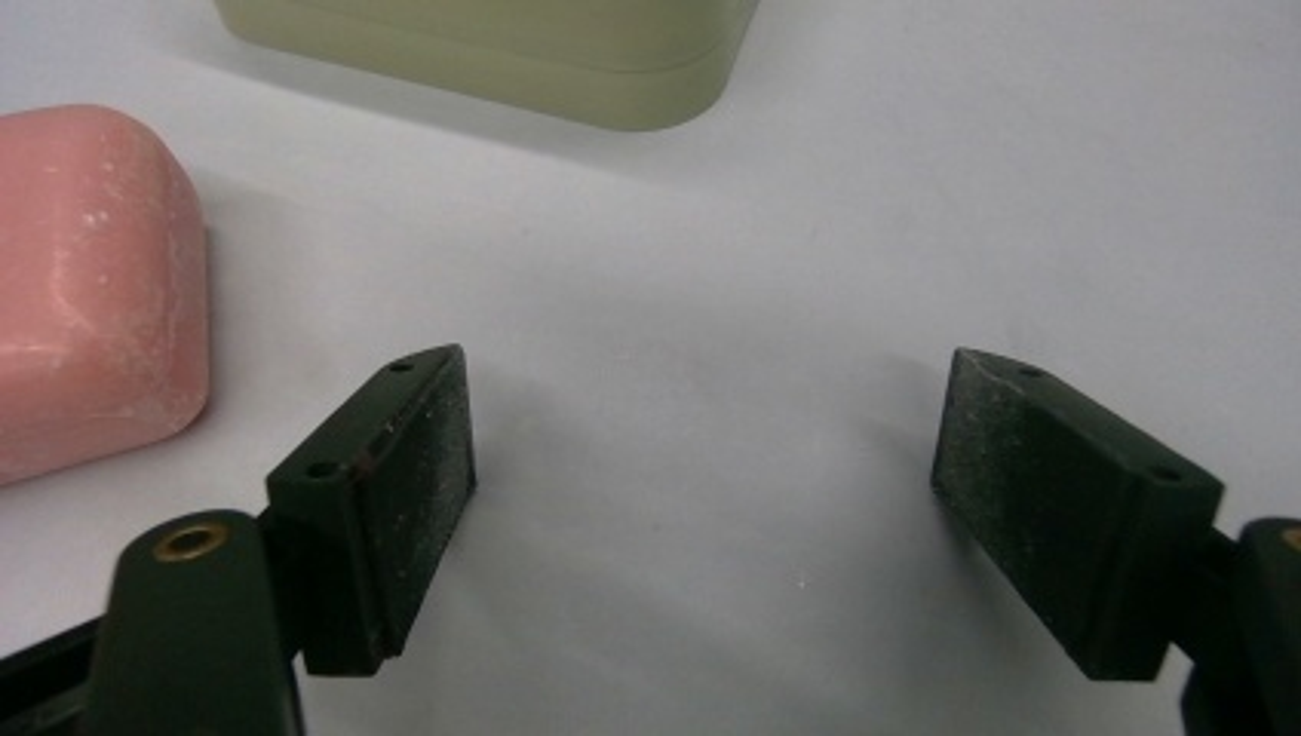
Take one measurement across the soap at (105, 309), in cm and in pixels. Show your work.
Actual size ≈ 5.3 cm
Endpoints: (105, 108), (105, 455)
Size in pixels = 455 − 108 = 347 px
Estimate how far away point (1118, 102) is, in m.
0.146
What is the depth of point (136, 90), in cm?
14.4
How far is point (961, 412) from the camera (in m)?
0.086
